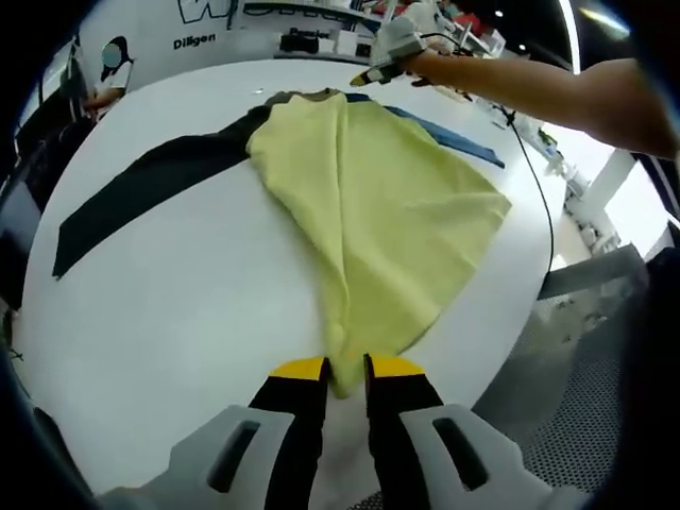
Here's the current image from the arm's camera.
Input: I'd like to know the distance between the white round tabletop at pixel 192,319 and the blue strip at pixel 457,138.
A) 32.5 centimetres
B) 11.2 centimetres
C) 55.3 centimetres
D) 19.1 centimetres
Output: C
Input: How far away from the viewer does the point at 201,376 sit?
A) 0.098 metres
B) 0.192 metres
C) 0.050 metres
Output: A
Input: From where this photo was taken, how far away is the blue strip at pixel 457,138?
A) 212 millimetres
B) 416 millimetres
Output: B
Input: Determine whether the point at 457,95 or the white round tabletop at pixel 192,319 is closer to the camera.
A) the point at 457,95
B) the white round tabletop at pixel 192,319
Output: B
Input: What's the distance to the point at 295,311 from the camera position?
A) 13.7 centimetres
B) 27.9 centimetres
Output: A
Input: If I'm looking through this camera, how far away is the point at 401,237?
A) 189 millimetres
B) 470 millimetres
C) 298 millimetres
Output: A
